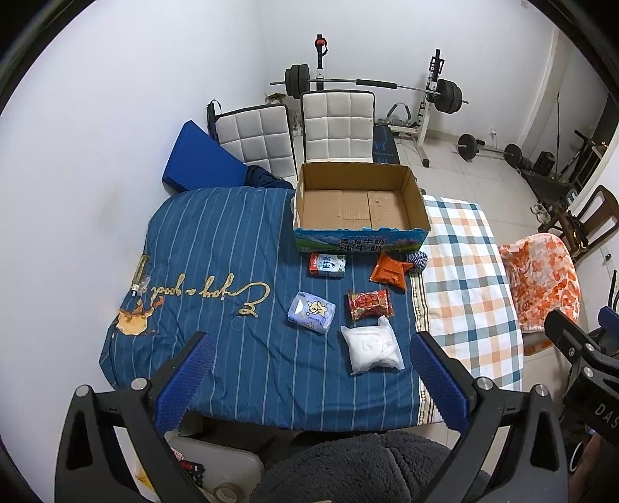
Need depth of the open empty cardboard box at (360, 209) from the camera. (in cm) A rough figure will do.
70 centimeters.
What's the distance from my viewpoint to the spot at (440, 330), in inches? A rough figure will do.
20 inches.
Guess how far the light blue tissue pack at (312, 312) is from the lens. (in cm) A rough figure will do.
52 centimeters.
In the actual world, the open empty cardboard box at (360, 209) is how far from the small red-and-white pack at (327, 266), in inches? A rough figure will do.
9 inches.
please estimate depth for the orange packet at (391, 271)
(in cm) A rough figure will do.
57 centimeters.
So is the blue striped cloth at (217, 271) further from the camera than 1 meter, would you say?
No.
